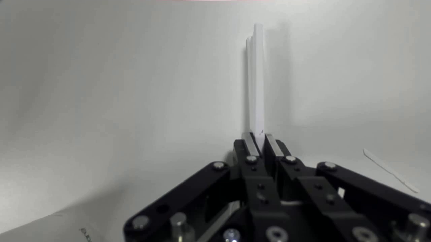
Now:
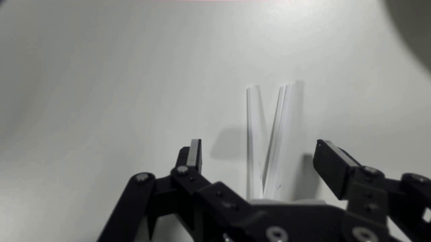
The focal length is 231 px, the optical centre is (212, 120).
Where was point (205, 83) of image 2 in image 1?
[227, 28]
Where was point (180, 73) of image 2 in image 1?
[201, 19]
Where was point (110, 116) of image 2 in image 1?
[133, 64]
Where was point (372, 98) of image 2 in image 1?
[397, 39]
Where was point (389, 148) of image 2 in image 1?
[412, 88]
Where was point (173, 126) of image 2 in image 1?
[196, 73]
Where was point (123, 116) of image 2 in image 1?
[146, 64]
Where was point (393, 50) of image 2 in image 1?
out of view
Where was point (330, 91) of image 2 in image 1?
[354, 33]
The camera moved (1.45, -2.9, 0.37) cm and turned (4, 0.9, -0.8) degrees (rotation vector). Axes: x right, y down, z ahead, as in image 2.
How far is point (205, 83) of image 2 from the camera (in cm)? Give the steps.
Match in image 1: (227, 28)
Lens distortion: small
Corrected for the turn = (227, 28) rotated by (-4, -0.9, 0.8) degrees = (224, 46)
Parallax in y = 46 - 83 = -37 px
Pixels from centre = 46 - 120 = -74 px
Depth = (focal length * move down - pixels from centre * move ahead) / parallax = (231 * (-2.9) - (-74) * 0.37) / (-37) = (-669.9 - (-27.38)) / (-37) = -642.52 / (-37) = 17.4 cm
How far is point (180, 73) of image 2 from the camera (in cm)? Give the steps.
Match in image 1: (201, 19)
Lens distortion: small
Corrected for the turn = (201, 19) rotated by (-4, -0.9, 0.8) degrees = (199, 37)
Parallax in y = 37 - 73 = -36 px
Pixels from centre = 37 - 120 = -83 px
Depth = (focal length * move down - pixels from centre * move ahead) / parallax = (231 * (-2.9) - (-83) * 0.37) / (-36) = (-669.9 - (-30.71)) / (-36) = -639.19 / (-36) = 17.8 cm
